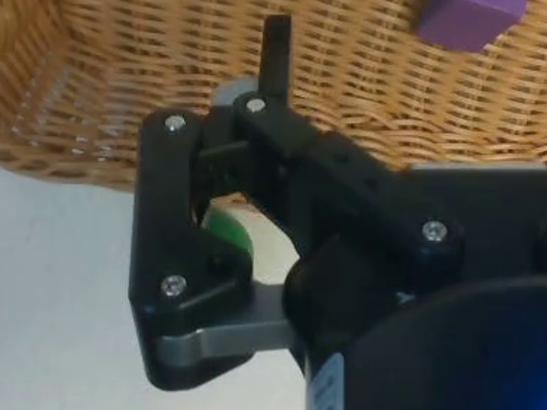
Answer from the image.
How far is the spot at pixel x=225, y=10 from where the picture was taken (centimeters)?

Close to 35.6 cm.

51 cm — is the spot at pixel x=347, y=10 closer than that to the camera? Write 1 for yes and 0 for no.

1

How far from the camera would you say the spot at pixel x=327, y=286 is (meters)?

Depth: 0.139 m.

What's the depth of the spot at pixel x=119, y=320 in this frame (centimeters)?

Roughly 45.9 cm from the viewpoint.

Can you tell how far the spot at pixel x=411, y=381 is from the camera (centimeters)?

The spot at pixel x=411, y=381 sits about 11.3 cm away.

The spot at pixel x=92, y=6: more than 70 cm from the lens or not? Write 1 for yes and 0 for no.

0

